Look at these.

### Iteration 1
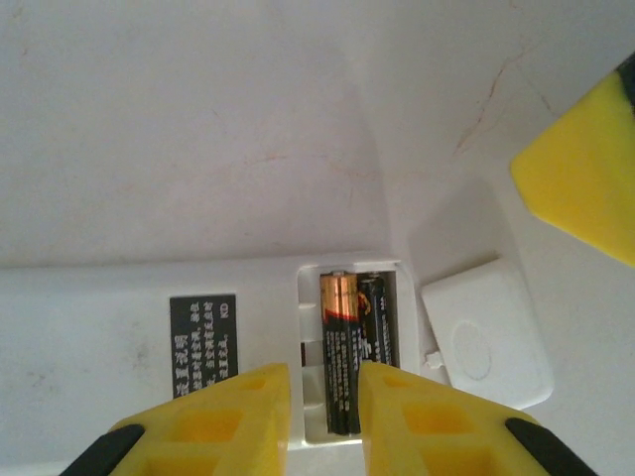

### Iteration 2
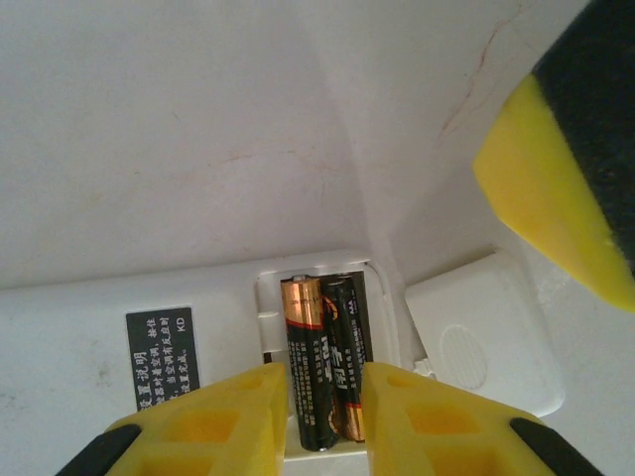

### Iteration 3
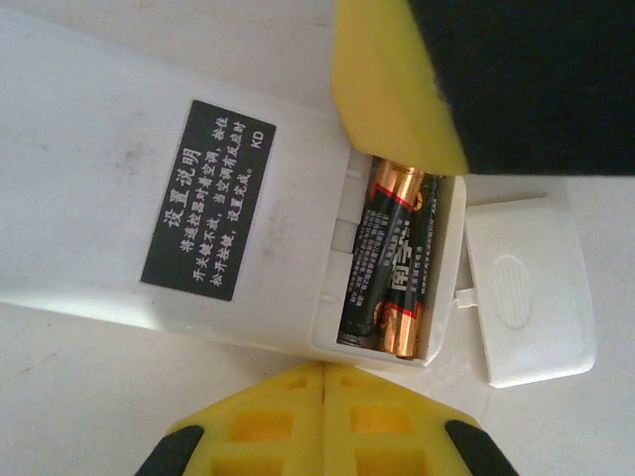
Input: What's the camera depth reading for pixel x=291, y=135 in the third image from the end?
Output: 125 mm
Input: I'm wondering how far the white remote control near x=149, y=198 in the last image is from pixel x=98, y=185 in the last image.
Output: 9 mm
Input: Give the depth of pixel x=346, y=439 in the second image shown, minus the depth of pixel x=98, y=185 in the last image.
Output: 29 mm
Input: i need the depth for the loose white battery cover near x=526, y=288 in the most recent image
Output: 103 mm
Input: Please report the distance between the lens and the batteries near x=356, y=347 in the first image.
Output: 107 mm
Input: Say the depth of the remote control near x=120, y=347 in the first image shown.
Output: 100 mm
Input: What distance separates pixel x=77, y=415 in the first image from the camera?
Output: 99 mm
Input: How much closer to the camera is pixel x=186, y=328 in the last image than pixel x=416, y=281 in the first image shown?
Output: 55 mm
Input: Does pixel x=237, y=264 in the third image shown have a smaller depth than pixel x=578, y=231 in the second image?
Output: no
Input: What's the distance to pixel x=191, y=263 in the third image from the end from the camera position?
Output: 113 mm
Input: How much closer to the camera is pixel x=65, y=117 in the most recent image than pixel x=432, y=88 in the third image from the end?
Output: 57 mm
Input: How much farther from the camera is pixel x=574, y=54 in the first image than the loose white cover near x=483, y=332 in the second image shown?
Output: 26 mm
